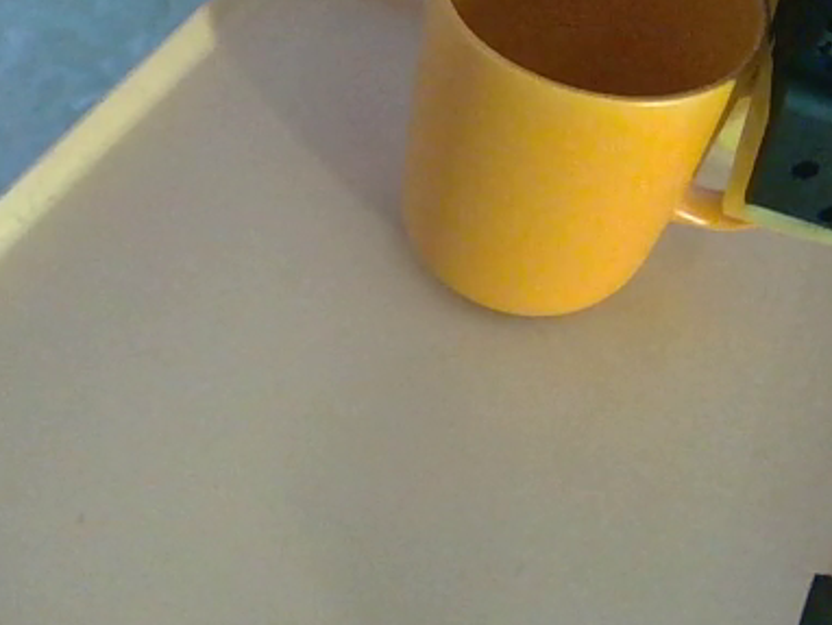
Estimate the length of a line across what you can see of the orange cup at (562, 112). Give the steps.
Physical size: about 7.0 cm
Opposite edges: (419, 83), (709, 143)
Apparent size = sqrt((709 - 419)^2 + (143 - 83)^2) = 296 px
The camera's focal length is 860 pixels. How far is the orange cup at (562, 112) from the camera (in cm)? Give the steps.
Depth = focal length * physical size / apparent size = 860 * 7.0 / 296 = 20.3 cm
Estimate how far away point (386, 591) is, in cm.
21.8
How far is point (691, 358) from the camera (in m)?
0.26
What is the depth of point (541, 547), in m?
0.23
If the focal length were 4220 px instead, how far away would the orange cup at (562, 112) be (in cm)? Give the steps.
Depth = focal length * physical size / apparent size = 4220 * 7.0 / 296 = 99.8 cm
